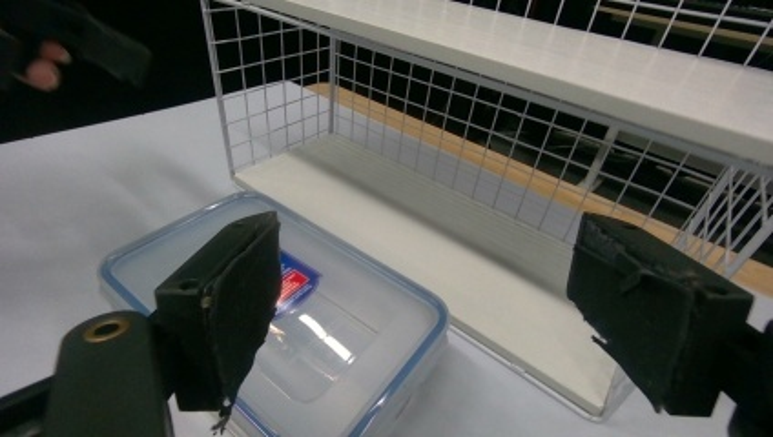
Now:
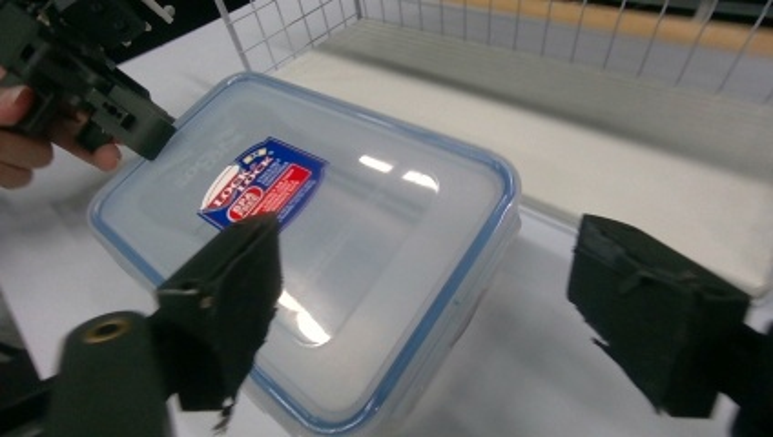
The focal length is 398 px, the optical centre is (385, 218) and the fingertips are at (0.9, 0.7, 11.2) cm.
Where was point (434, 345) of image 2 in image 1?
[386, 415]
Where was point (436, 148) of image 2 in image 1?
[394, 279]
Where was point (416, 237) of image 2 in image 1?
[377, 343]
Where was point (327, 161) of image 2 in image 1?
[321, 274]
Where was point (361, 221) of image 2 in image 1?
[340, 324]
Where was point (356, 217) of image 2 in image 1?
[337, 321]
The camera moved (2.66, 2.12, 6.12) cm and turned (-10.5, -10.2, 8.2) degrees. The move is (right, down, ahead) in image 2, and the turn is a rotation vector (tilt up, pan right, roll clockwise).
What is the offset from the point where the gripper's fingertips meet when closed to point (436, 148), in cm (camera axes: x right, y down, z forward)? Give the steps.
Match in image 1: (394, 279)
Lens distortion: small
Corrected for the turn = (394, 279) rotated by (10.5, 10.2, -8.2) degrees = (469, 199)
Disparity in y = 199 - 148 = 51 px
Pixels from centre = 199 - 218 = -19 px
Depth = (focal length · move down - pixels from centre · move ahead) / disparity = (398 · 2.12 - (-19) · 6.12) / 51 = (843.76 - (-116.28)) / 51 = 960.04 / 51 = 18.8 cm
Right of the camera = (x - centre x) · depth / focal length = (436 - 385) · 18.8 / 398 = 2.4 cm
Down from the camera = (y - centre y) · depth / focal length = (148 - 218) · 18.8 / 398 = -3.3 cm
From the fingertips = (right, down, depth) - fingertips = (2.4, -3.3, 18.8) - (0.9, 0.7, 11.2) = (1.5, -4.0, 7.6) cm
Is that point where the fingertips would close? no
